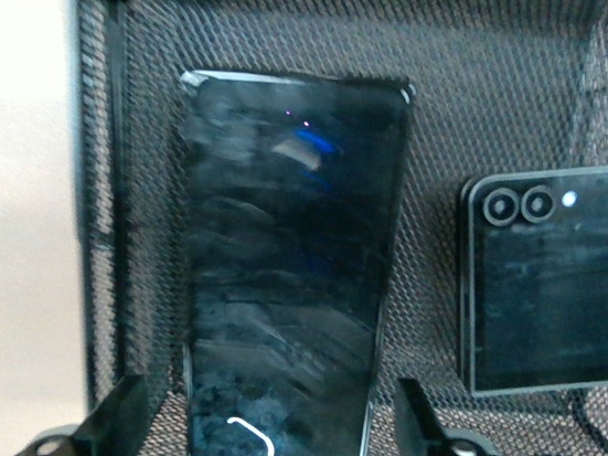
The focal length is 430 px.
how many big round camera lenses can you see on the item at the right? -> there are two big round lenses on it.
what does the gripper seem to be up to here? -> it looks like it's picking up a phone from a black mesh tray or putting one down in it.
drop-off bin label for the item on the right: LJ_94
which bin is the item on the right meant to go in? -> bin LJ_94
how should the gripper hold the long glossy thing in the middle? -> gently by its side edges
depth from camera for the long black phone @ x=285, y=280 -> roughly 15.9cm
